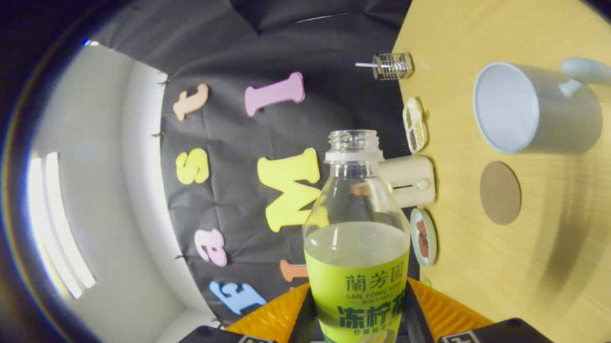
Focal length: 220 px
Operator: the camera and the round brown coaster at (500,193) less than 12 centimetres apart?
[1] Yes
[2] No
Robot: 2
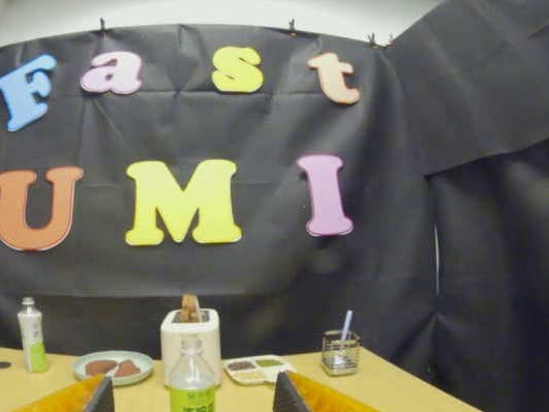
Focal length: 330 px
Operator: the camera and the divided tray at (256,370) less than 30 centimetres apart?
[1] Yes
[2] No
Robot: 2
